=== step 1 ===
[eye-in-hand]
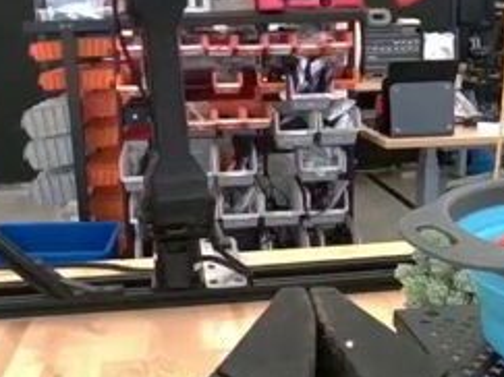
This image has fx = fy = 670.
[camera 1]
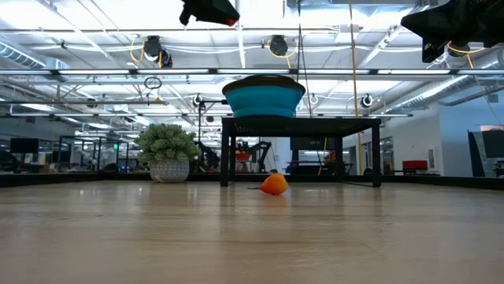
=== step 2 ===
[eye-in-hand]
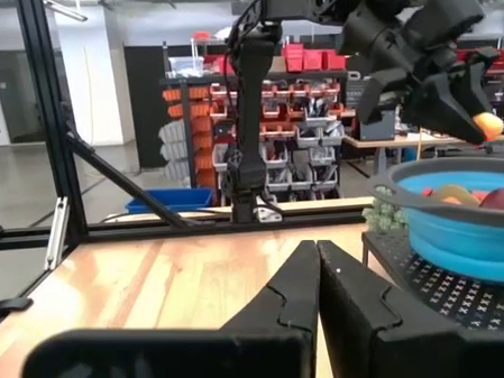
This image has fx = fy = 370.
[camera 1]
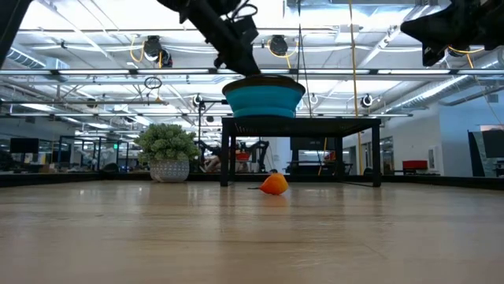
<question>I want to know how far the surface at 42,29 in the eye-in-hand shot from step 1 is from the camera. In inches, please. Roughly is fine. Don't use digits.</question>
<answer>One hundred twelve inches.</answer>
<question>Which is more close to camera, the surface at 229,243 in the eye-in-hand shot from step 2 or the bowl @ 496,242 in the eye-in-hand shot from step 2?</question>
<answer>The bowl @ 496,242 in the eye-in-hand shot from step 2.</answer>
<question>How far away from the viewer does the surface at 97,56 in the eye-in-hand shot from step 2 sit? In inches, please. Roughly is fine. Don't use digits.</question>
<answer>One hundred ninety-eight inches.</answer>
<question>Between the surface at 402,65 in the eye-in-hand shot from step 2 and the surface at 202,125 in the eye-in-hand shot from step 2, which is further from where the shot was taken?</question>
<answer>The surface at 202,125 in the eye-in-hand shot from step 2.</answer>
